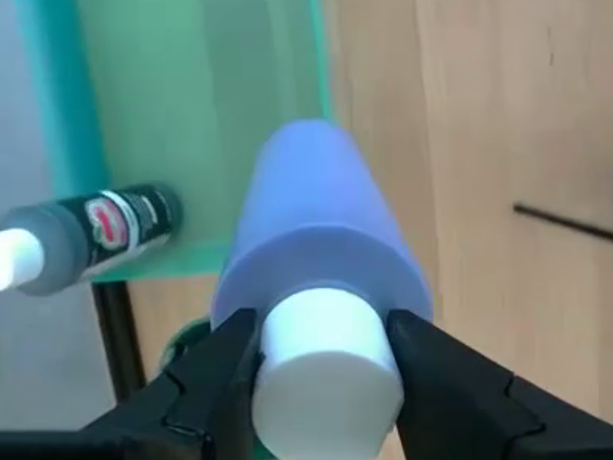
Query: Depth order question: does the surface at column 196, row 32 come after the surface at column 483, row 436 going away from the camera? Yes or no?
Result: yes
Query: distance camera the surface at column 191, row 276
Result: Depth: 39.1 centimetres.
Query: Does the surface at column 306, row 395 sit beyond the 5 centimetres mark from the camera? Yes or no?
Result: yes
